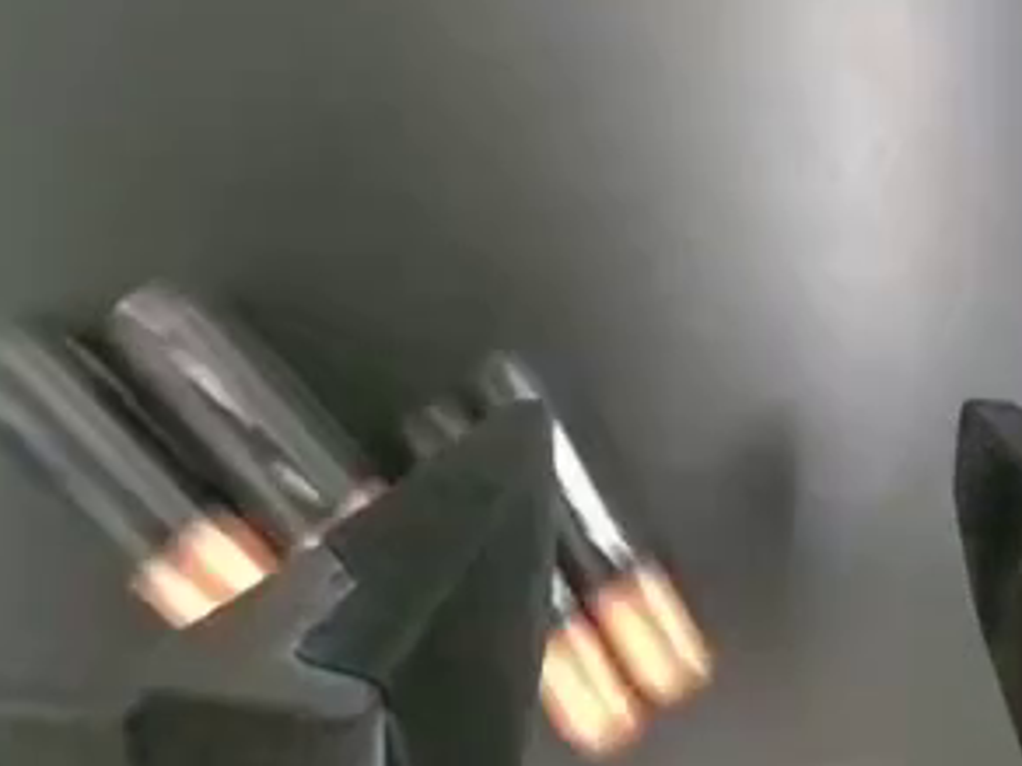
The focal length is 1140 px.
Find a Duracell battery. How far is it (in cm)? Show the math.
Location: (47, 396)
Edges: (67, 499), (145, 429)
Apparent size = √((145 - 67)² + (499 - 429)²) = 105 px
True size ≈ 1.2 cm
Depth = focal length × true size / apparent size = 1140 × 1.2 / 105 = 13.0 cm
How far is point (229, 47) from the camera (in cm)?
14.9
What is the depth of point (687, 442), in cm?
15.1
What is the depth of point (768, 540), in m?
0.15
